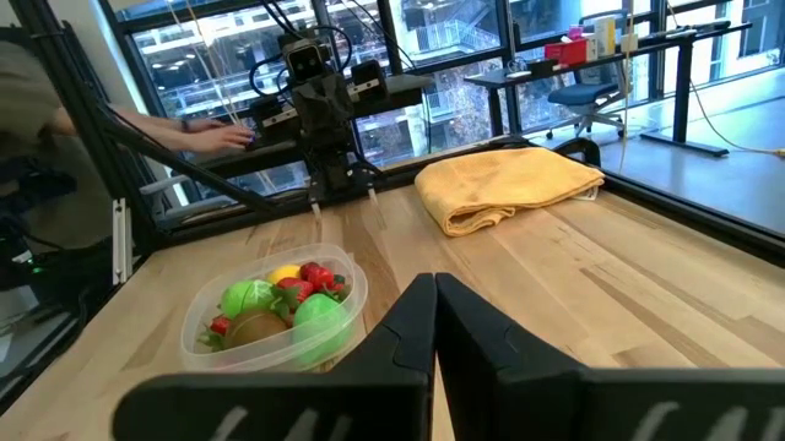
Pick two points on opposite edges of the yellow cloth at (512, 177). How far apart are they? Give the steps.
Actual span ≈ 22.8 cm
Opposite edges: (426, 206), (568, 159)
Span in pixels = √((568 - 426)² + (206 - 159)²) = 150 px
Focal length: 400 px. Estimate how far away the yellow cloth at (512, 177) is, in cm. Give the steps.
Distance from the camera = focal length × actual span / span in pixels = 400 × 22.8 / 150 = 60.8 cm
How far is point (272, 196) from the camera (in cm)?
79.4
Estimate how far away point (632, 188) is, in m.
0.50
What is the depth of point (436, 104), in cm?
320.7
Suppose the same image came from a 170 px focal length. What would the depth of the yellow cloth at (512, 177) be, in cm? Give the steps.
Distance from the camera = focal length × actual span / span in pixels = 170 × 22.8 / 150 = 25.8 cm
